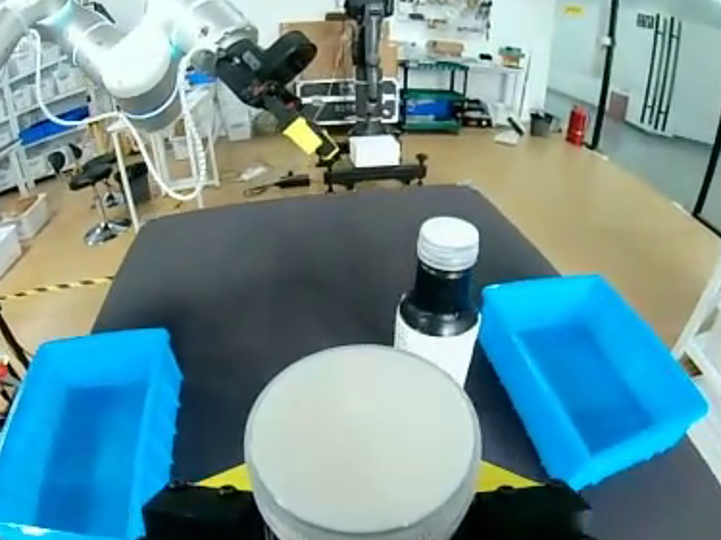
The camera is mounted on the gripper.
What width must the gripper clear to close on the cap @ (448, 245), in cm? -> About 3.8 centimetres
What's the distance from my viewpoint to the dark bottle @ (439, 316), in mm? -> About 282 millimetres
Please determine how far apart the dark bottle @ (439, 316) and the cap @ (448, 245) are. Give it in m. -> About 0.055 metres
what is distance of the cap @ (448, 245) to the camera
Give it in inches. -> About 9.9 inches
